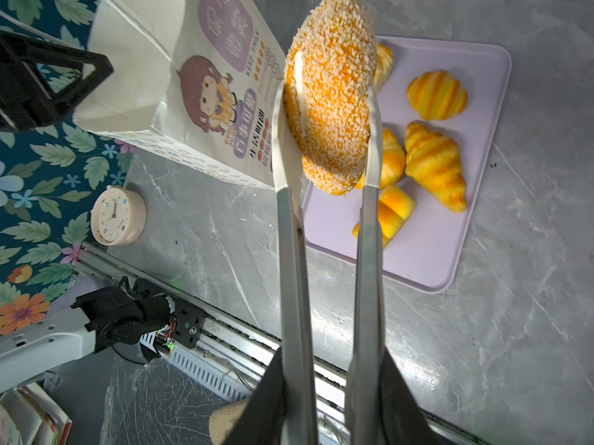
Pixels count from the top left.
Please tell me the depth of the seeded roll at pixel 330,104 as seen from the camera. Measure in centimeters. Spell it out.
fourteen centimetres
Depth of pixel 206,77 from the viewer, in centimeters? Spell it out.
twenty-nine centimetres
Hey, which is nearer the camera, pixel 353,82 or pixel 208,305?
pixel 353,82
What's the distance from my viewpoint to pixel 56,245, in centimeters? Spell it out.
sixty-seven centimetres
If I'm looking through this camera, how far away is pixel 221,159, in centimeters? Spell it out.
thirty-four centimetres
